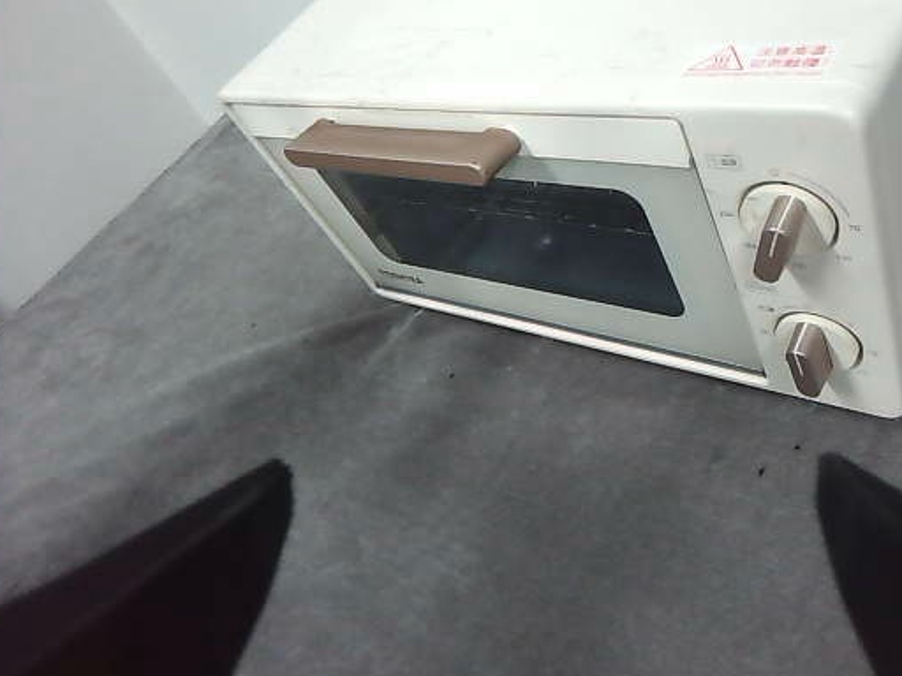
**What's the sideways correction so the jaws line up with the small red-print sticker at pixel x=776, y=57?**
Right 7.6 cm

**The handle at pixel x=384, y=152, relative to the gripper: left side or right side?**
Left

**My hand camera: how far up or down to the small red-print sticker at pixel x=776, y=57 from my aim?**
Up 4.8 cm

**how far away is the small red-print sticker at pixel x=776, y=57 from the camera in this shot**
27.5 cm

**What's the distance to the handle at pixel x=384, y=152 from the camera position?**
36.0 cm

